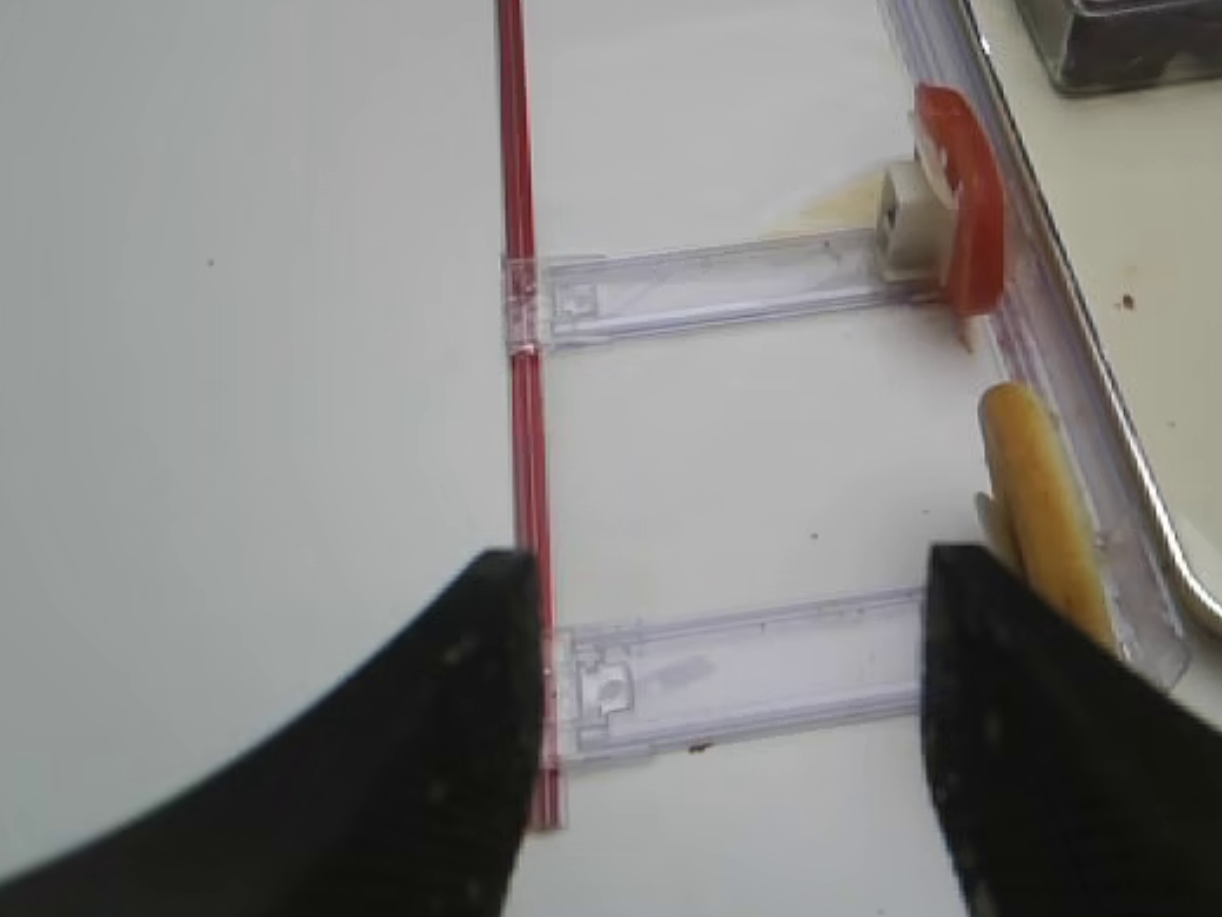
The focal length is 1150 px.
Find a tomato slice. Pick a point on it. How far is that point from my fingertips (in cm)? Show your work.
Where the fingertips would meet: pixel (736, 627), depth ≈ 12.1 cm
Tomato slice: pixel (976, 269), depth ≈ 36.3 cm
Ahead = object depth - fingertip depth = 36.3 - 12.1 = 24.2 cm
Right of the fingertips ≈ 7.8 cm
Down from the fingertips ≈ -5.7 cm
Total distance = √(ahead² + right² + down²) = √(24.2² + 7.8² + (-5.7)²) = 26.1 cm
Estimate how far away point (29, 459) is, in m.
0.38
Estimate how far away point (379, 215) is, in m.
0.44
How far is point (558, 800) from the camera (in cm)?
31.7
